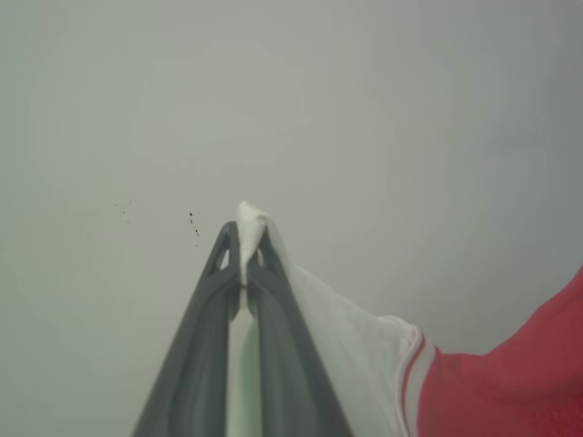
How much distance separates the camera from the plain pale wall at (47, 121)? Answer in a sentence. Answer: The depth is 14.3 inches.
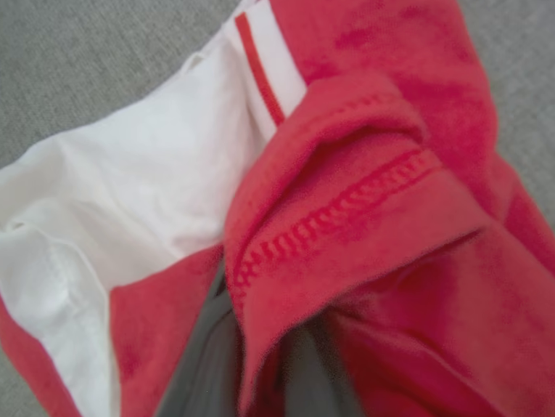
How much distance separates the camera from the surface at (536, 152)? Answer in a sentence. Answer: The depth is 3.8 inches.
